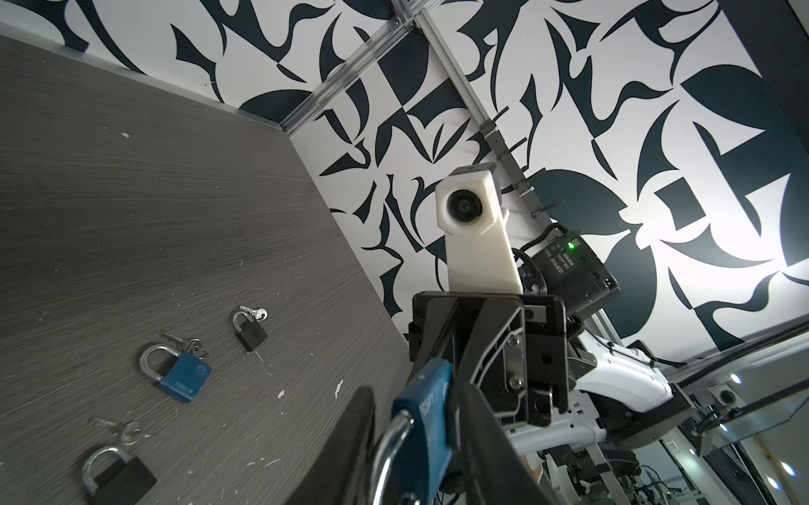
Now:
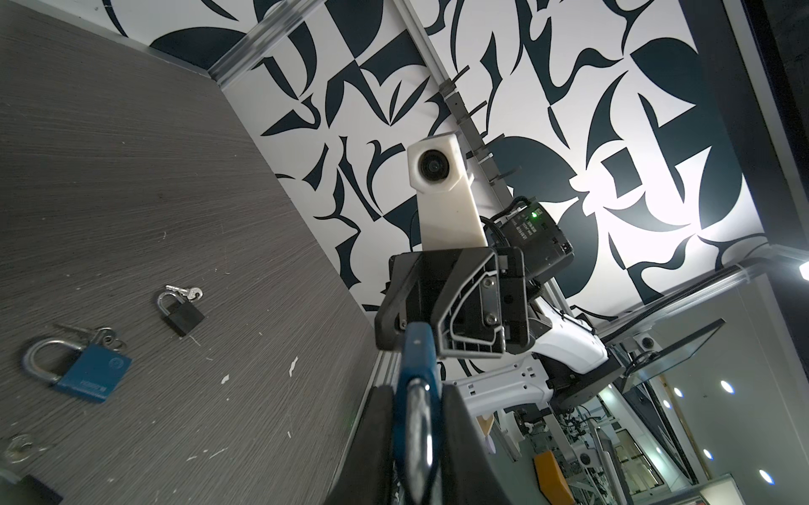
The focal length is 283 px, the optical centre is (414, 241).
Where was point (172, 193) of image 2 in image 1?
[248, 227]
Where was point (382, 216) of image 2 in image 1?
[424, 247]
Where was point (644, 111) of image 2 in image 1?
[702, 139]
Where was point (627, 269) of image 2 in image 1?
[694, 309]
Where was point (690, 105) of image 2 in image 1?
[758, 131]
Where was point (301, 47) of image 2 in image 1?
[356, 99]
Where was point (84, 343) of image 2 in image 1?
[179, 350]
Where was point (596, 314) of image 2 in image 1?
[659, 359]
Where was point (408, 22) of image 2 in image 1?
[450, 71]
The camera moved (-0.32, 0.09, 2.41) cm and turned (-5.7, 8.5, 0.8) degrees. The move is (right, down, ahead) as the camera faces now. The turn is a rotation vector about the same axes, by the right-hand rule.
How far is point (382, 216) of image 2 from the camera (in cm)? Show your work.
In image 1: (424, 247)
Lens distortion: small
Corrected for the turn = (424, 247) rotated by (5.7, -8.5, -0.8) degrees = (382, 219)
Shift in y = 219 - 216 = 3 px, too small to triangulate
Estimated depth ≈ 74.2 cm
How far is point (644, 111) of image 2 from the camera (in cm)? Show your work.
In image 1: (702, 139)
Lens distortion: small
Corrected for the turn = (702, 139) rotated by (5.7, -8.5, -0.8) degrees = (635, 118)
Shift in x = 635 - 644 = -9 px, too small to triangulate
Estimated depth ≈ 62.7 cm
